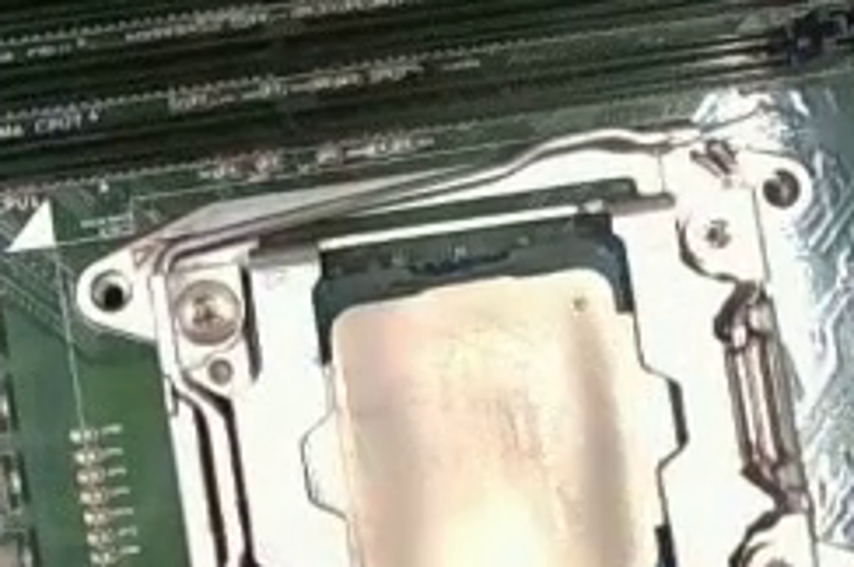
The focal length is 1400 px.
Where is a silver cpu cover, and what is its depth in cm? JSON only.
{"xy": [250, 477], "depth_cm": 18.3}
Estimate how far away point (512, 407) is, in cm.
18.3
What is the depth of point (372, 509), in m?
0.181
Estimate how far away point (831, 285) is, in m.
0.195
